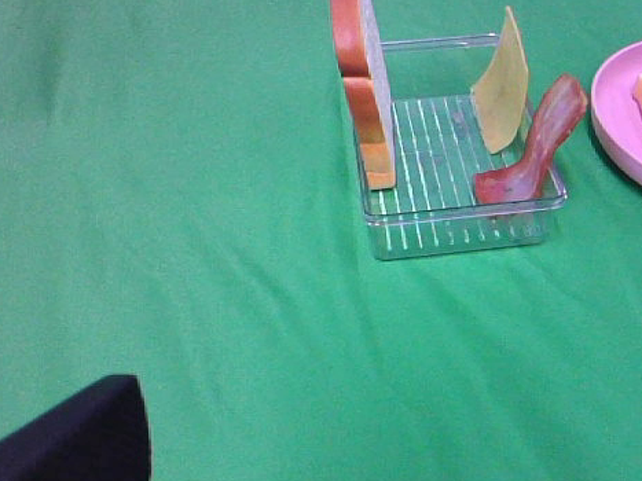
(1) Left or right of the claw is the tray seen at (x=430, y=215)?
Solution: Right.
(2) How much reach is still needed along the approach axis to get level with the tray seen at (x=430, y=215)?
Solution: 313 mm.
